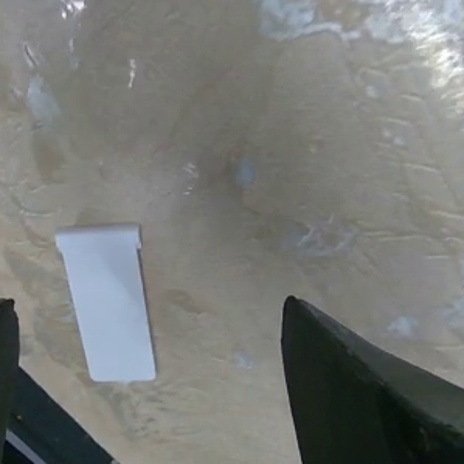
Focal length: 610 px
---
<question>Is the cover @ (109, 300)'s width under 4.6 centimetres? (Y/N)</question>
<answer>Y</answer>
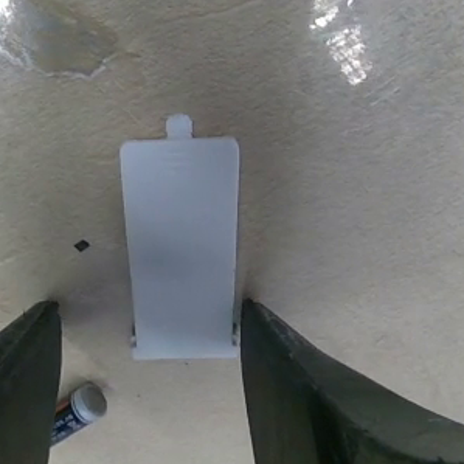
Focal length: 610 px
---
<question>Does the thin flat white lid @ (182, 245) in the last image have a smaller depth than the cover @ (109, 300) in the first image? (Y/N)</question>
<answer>Y</answer>
